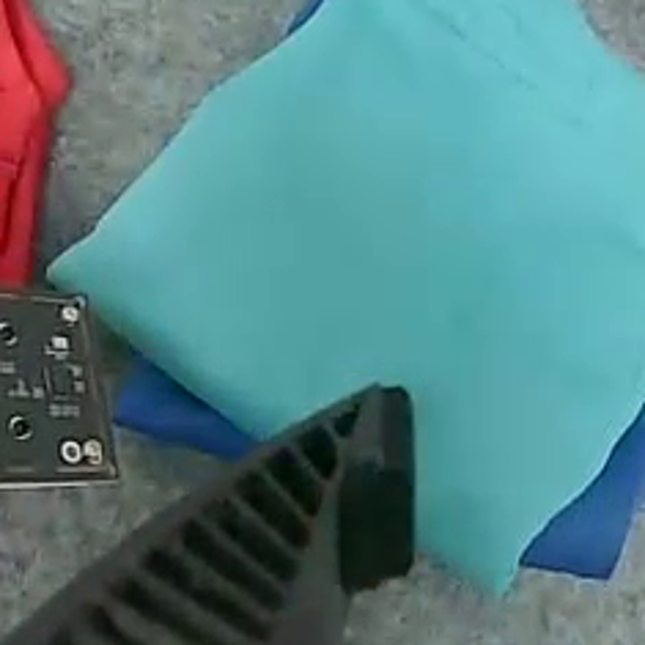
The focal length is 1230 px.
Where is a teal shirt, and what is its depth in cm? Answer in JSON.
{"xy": [418, 223], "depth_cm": 33.2}
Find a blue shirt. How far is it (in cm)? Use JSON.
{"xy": [591, 509], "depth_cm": 33.3}
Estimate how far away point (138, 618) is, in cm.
9.4
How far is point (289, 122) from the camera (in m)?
0.332
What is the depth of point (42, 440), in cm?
22.6
